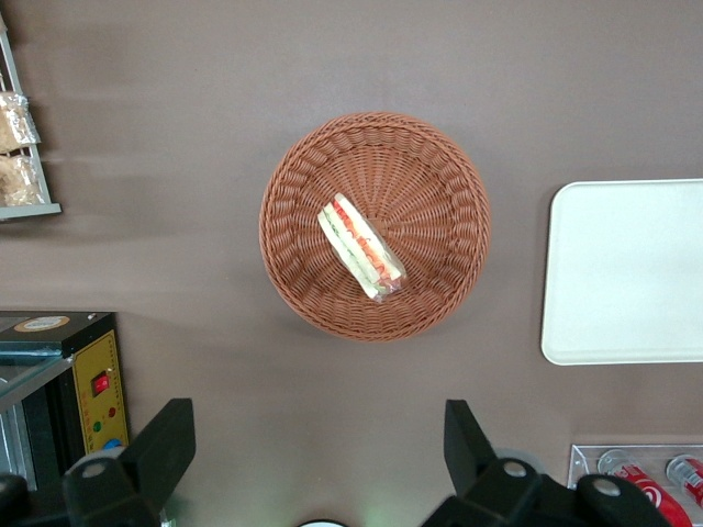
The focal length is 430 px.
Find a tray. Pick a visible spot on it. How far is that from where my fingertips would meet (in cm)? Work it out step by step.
Where the fingertips would meet: at (322, 405), depth ≈ 16.3 cm
Tray: at (626, 276), depth ≈ 60.5 cm
Forward = object depth - fingertip depth = 60.5 - 16.3 = 44.2 cm
Right of the fingertips ≈ 40.1 cm
Down from the fingertips ≈ -4.3 cm
Distance = √(forward² + right² + down²) = √(44.2² + 40.1² + (-4.3)²) = 59.8 cm
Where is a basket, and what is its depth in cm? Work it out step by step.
Position in the image: (439, 177)
Edge pixels: (259, 226), (490, 226)
Size in pixels = 490 - 259 = 231 px
Physical size ≈ 29.2 cm
Depth = focal length · physical size / size in pixels = 430 · 29.2 / 231 = 54.4 cm
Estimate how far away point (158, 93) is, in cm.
56.2
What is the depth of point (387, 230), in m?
0.583
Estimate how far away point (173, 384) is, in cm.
65.2
